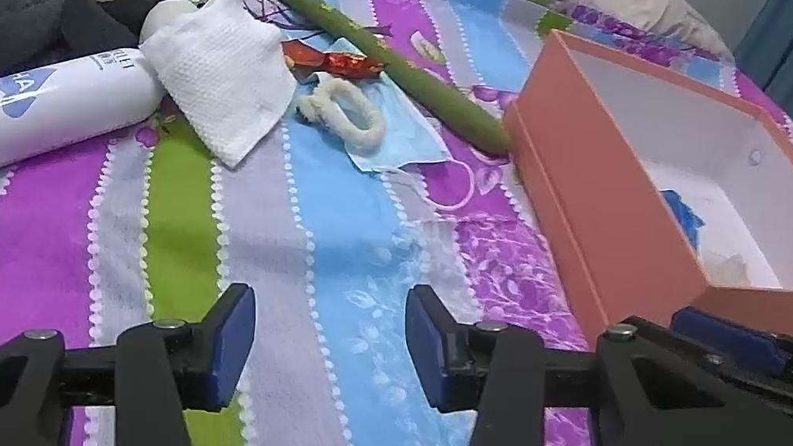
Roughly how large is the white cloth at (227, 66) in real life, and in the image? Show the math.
True size ≈ 10.8 cm
Edge pixels: (190, 13), (271, 129)
Apparent size = √((271 - 190)² + (129 - 13)²) = 141 px
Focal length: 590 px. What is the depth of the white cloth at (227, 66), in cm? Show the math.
Depth = focal length × true size / apparent size = 590 × 10.8 / 141 = 45.2 cm
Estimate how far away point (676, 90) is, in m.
0.554
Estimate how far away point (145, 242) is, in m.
0.343
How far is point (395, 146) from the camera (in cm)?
49.8
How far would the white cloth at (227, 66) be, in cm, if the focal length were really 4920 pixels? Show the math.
Depth = focal length × true size / apparent size = 4920 × 10.8 / 141 = 376.9 cm
